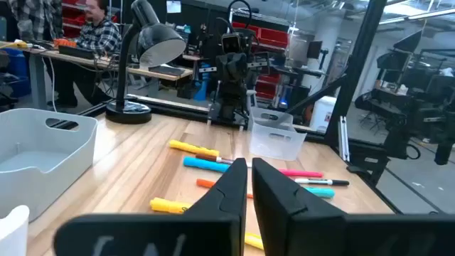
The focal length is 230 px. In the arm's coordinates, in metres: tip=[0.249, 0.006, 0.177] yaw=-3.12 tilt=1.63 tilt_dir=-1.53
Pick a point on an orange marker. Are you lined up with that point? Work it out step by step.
Orange marker: pixel (204, 183)
Going straight down, the gripper lands: below the picture
Error right in the picture ≈ -0.024 m
Error up in the picture ≈ 0.273 m
Picture right, in the arm's axes = (cos(yaw), sin(yaw)) = (cos(-3.12), sin(-3.12)) = (-1.000, -0.022)
Picture up, in the arm's axes = (-sin(yaw), cos(yaw)) = (0.022, -1.000)
Move = error right × picture right + error up × picture up = -0.024 × (-1.000, -0.022) + 0.273 × (0.022, -1.000) = (0.030, -0.272) m
Target = tip + move = (0.249, 0.006) + (0.030, -0.272) = (0.279, -0.266) m
Length of the move = √(0.030² + (-0.272)²) = 0.274 m
Lined up (within 0.02 m)? 0.274 ≥ 0.02, so no
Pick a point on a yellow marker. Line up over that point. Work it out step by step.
Yellow marker: pixel (179, 145)
Going straight down, the gripper lands: below the picture
Error right in the picture ≈ -0.098 m
Error up in the picture ≈ 0.401 m
Picture right, in the arm's axes = (cos(yaw), sin(yaw)) = (cos(-3.12), sin(-3.12)) = (-1.000, -0.022)
Picture up, in the arm's axes = (-sin(yaw), cos(yaw)) = (0.022, -1.000)
Move = error right × picture right + error up × picture up = -0.098 × (-1.000, -0.022) + 0.401 × (0.022, -1.000) = (0.107, -0.399) m
Target = tip + move = (0.249, 0.006) + (0.107, -0.399) = (0.356, -0.393) m
Length of the move = √(0.107² + (-0.399)²) = 0.413 m
Already lined up (within 0.02 m)? 0.413 ≥ 0.02, so no
